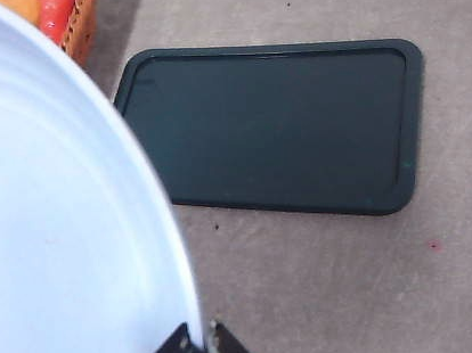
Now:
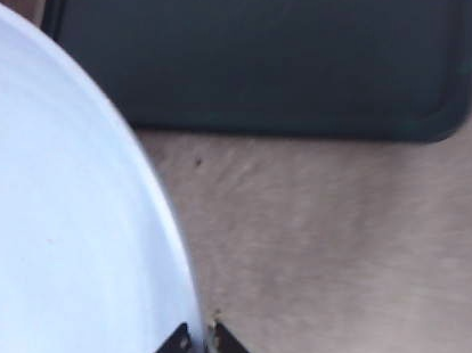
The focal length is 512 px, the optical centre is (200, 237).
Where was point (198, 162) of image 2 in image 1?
[217, 227]
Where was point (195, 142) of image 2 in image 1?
[215, 213]
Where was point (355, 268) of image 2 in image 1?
[332, 300]
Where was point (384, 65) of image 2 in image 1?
[350, 164]
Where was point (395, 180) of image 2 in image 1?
[360, 239]
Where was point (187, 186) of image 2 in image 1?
[208, 243]
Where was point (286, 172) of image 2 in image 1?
[282, 234]
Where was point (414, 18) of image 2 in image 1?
[370, 136]
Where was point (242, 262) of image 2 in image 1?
[248, 297]
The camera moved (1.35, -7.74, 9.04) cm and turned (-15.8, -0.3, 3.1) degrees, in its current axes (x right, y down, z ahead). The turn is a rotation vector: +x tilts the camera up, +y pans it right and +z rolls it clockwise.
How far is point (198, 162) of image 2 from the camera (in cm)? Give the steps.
Same point in image 1: (217, 227)
Lens distortion: small
Without the rotation = (217, 227) rotated by (15.8, 0.3, -3.1) degrees = (216, 80)
Parallax in y = 80 - 162 = -82 px
Pixels from centre = 80 - 237 = -157 px
Depth = (focal length * move down - pixels from centre * move ahead) / parallax = (512 * (-7.74) - (-157) * 9.04) / (-82) = (-3962.88 - (-1419.28)) / (-82) = -2543.6 / (-82) = 31.0 cm
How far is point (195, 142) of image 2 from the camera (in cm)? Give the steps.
Same point in image 1: (215, 213)
Lens distortion: small
Without the rotation = (215, 213) rotated by (15.8, 0.3, -3.1) degrees = (213, 65)
Parallax in y = 65 - 142 = -77 px
Pixels from centre = 65 - 237 = -172 px
Depth = (focal length * move down - pixels from centre * move ahead) / parallax = (512 * (-7.74) - (-172) * 9.04) / (-77) = (-3962.88 - (-1554.88)) / (-77) = -2408 / (-77) = 31.3 cm
